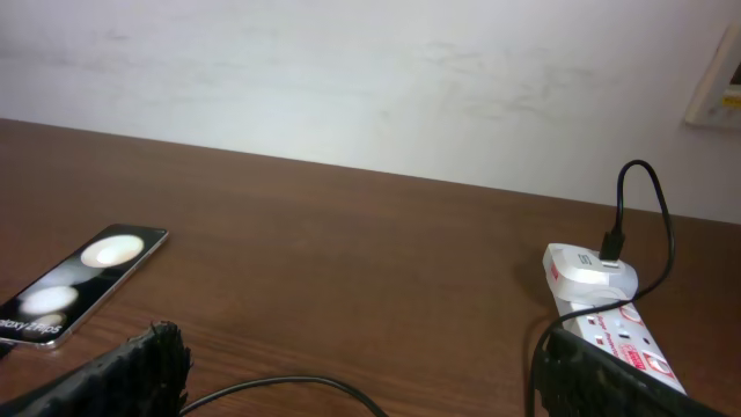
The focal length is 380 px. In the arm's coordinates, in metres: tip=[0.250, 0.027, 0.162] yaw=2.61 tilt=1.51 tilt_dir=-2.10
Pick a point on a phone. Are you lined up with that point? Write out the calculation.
Phone: at (48, 311)
Going straight down, the gripper lands: below the image
Gap right in the image ≈ -0.260 m
Gap up in the image ≈ 0.165 m
Image right, in the arm's axes = (cos(yaw), sin(yaw)) = (cos(2.61), sin(2.61)) = (-0.862, 0.507)
Image up, in the arm's axes = (-sin(yaw), cos(yaw)) = (-0.507, -0.862)
Move = gap right × image right + gap up × image up = -0.260 × (-0.862, 0.507) + 0.165 × (-0.507, -0.862) = (0.140, -0.274) m
New position = tip + move = (0.250, 0.027) + (0.140, -0.274) = (0.390, -0.247) m
Length of the move = √(0.140² + (-0.274)²) = 0.308 m
Lined up (within 0.02 m)? 0.308 ≥ 0.02, so no
